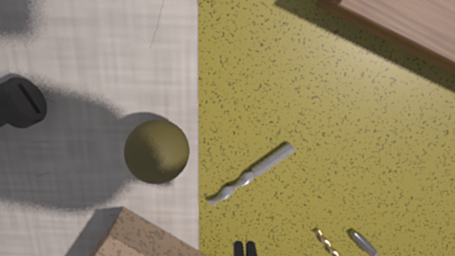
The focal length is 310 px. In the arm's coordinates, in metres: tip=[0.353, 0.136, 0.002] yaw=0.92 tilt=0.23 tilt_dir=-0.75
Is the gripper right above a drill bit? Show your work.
Drill bit: pixel (255, 171)
Spot straight below the gripper: (239, 169)
Gap right in the image ≈ 0.011 m
Gap up in the image ≈ 0.002 m
Image right, in the arm's axes = (cos(yaw), sin(yaw)) = (cos(0.92), sin(0.92)) = (0.606, 0.796)
Image up, in the arm's axes = (-sin(yaw), cos(yaw)) = (-0.796, 0.606)
Move = gap right × image right + gap up × image up = 0.011 × (0.606, 0.796) + 0.002 × (-0.796, 0.606) = (0.005, 0.010) m
Goal = tip + move = (0.353, 0.136) + (0.005, 0.010) = (0.358, 0.146) m
Distance to move = √(0.005² + 0.010²) = 0.011 m
Lined up (within 0.02 m)? 0.011 < 0.02, so yes
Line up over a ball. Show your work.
Ball: pixel (156, 151)
Spot straight below the gripper: (239, 169)
Gap right in the image ≈ -0.047 m
Gap up in the image ≈ 0.031 m
Image right, in the arm's axes = (cos(yaw), sin(yaw)) = (cos(0.92), sin(0.92)) = (0.606, 0.796)
Image up, in the arm's axes = (-sin(yaw), cos(yaw)) = (-0.796, 0.606)
Move = gap right × image right + gap up × image up = -0.047 × (0.606, 0.796) + 0.031 × (-0.796, 0.606) = (-0.053, -0.019) m
Goal = tip + move = (0.353, 0.136) + (-0.053, -0.019) = (0.300, 0.117) m
Distance to move = √((-0.053)² + (-0.019)²) = 0.056 m
Lined up to begin with (within 0.02 m)? 0.056 ≥ 0.02, so no
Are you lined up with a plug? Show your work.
Plug: pixel (367, 247)
Spot straight below the gripper: (239, 169)
Gap right in the image ≈ 0.093 m
Gap up in the image ≈ -0.058 m
Image right, in the arm's axes = (cos(yaw), sin(yaw)) = (cos(0.92), sin(0.92)) = (0.606, 0.796)
Image up, in the arm's axes = (-sin(yaw), cos(yaw)) = (-0.796, 0.606)
Move = gap right × image right + gap up × image up = 0.093 × (0.606, 0.796) + (-0.058) × (-0.796, 0.606) = (0.103, 0.039) m
Goal = tip + move = (0.353, 0.136) + (0.103, 0.039) = (0.456, 0.175) m
Distance to move = √(0.103² + 0.039²) = 0.110 m
Lined up (within 0.02 m)? 0.110 ≥ 0.02, so no
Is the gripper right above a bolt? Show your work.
Bolt: pixel (8, 103)
Spot straight below the gripper: (239, 169)
Gap right in the image ≈ -0.131 m
Gap up in the image ≈ 0.056 m
Image right, in the arm's axes = (cos(yaw), sin(yaw)) = (cos(0.92), sin(0.92)) = (0.606, 0.796)
Image up, in the arm's axes = (-sin(yaw), cos(yaw)) = (-0.796, 0.606)
Move = gap right × image right + gap up × image up = -0.131 × (0.606, 0.796) + 0.056 × (-0.796, 0.606) = (-0.124, -0.070) m
Goal = tip + move = (0.353, 0.136) + (-0.124, -0.070) = (0.229, 0.066) m
Distance to move = √((-0.124)² + (-0.070)²) = 0.142 m
Lined up (within 0.02 m)? 0.142 ≥ 0.02, so no
